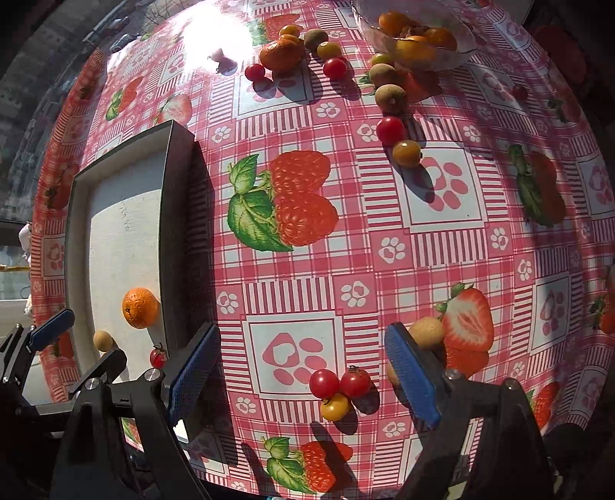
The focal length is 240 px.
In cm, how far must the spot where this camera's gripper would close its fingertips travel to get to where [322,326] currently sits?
3.9

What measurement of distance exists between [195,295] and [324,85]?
0.215m

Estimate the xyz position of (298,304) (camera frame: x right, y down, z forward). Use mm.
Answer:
(-2, 30, 168)

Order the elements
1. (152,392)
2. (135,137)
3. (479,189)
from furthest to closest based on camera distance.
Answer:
(135,137), (479,189), (152,392)

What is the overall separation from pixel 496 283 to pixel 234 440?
10.69 inches

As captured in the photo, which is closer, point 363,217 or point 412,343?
point 412,343

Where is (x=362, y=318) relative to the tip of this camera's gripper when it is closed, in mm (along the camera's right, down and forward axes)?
(41, 3, 29)

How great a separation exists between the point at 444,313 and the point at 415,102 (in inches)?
6.89

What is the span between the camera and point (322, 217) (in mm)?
165

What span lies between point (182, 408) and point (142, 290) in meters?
0.148

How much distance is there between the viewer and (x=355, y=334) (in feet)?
0.522

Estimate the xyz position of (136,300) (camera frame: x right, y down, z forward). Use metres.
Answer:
(-0.139, 0.032, 0.162)

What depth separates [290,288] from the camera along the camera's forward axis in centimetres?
16.9

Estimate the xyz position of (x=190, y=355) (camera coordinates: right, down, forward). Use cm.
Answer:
(-4.5, 3.7, 8.2)

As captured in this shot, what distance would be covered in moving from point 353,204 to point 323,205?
0.022 metres

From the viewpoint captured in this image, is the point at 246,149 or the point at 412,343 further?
the point at 246,149

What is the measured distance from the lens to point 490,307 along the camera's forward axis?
14.0 cm

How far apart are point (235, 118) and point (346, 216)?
0.449 feet

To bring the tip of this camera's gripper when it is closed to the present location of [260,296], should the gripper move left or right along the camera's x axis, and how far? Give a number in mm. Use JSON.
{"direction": "left", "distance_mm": 31}

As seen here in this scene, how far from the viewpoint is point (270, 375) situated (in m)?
0.170

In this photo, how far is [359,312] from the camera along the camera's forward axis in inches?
6.26

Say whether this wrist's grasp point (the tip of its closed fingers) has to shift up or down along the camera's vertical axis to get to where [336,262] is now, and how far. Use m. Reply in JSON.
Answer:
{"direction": "up", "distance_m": 0.037}

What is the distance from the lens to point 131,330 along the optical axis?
0.642ft

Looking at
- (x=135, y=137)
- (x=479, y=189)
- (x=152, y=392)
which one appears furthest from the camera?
(x=135, y=137)

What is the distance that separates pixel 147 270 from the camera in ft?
0.624

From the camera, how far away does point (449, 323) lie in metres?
0.147
